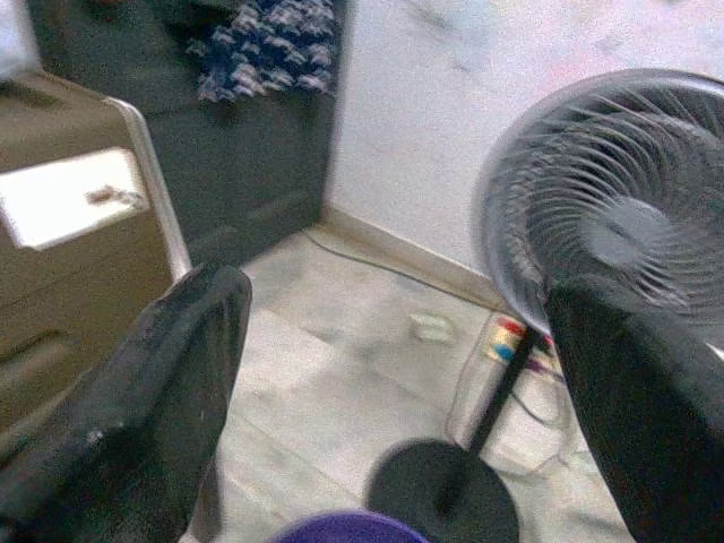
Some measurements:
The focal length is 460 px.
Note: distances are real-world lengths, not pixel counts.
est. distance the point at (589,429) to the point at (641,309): 2.5 cm
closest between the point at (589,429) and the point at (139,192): the point at (589,429)
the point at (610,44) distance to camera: 102.5 cm
